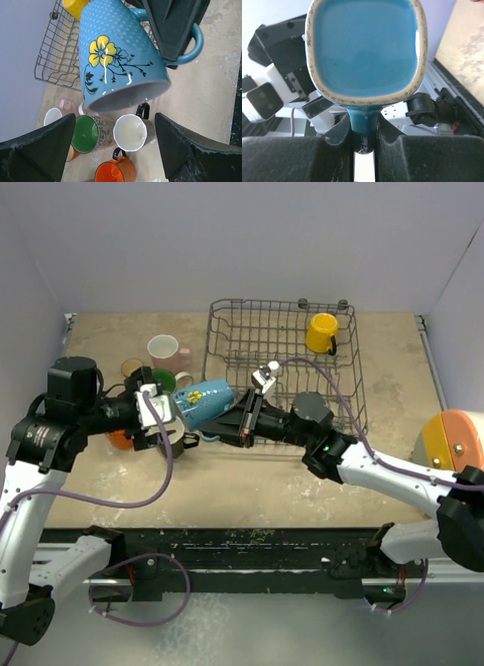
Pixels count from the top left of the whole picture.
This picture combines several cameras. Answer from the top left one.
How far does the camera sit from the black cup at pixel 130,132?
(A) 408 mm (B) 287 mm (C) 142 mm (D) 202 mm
A
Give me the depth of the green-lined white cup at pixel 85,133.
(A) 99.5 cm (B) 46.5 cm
B
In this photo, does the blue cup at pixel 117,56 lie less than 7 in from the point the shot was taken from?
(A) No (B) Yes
B
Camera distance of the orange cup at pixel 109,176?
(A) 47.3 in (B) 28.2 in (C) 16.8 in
C
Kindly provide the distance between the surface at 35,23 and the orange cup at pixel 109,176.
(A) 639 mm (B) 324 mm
A
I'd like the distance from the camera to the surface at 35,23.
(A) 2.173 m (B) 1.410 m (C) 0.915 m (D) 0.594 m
D
